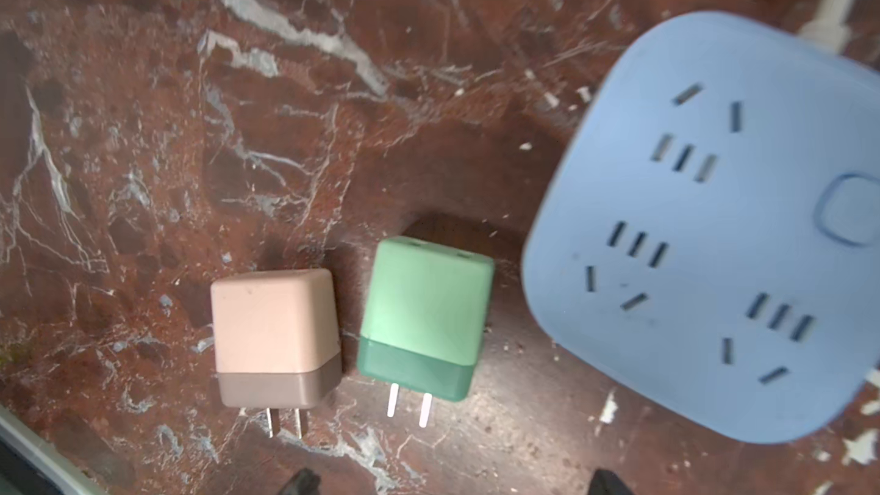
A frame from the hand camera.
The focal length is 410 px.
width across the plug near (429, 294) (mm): 41
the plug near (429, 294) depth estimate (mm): 137
